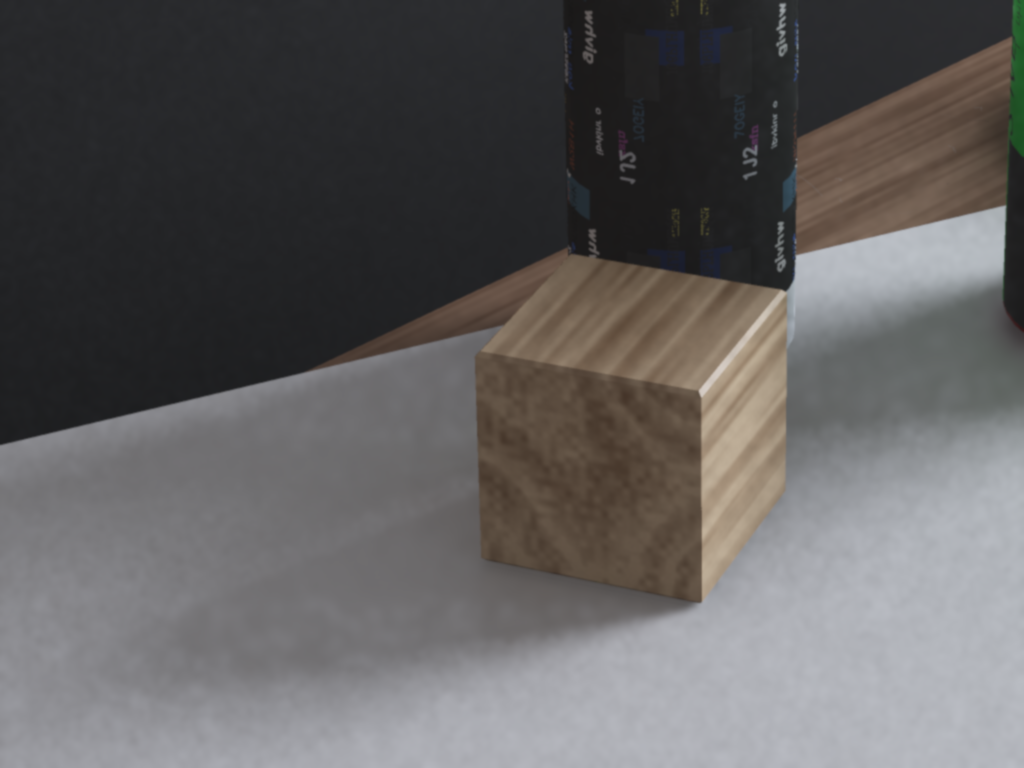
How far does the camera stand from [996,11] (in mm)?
1649

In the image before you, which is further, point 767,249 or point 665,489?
point 767,249

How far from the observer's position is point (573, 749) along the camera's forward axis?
2.557 feet

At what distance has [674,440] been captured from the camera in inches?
31.85

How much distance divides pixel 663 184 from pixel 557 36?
1.892 ft

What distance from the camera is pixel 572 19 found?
2.906 ft

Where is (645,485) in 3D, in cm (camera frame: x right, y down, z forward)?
(2.7, 2.0, 81.7)

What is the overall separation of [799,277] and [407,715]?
0.206 m

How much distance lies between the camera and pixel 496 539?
83.8cm

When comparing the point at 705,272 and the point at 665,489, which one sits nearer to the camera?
the point at 665,489

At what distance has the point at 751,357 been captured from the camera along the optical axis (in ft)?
2.712

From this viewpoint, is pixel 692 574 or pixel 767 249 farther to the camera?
pixel 767 249

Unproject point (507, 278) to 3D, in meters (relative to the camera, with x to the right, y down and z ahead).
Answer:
(-0.001, -0.025, 0.960)

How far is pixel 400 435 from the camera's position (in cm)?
89.1

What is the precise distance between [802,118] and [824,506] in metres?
0.732

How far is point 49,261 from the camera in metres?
1.313

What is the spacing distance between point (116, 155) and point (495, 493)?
0.511 metres

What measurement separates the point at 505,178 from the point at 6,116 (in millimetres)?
242

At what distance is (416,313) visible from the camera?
1.451 m

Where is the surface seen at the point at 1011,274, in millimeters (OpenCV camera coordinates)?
(113, -25, 919)

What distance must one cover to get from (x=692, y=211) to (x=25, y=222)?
45.4 cm
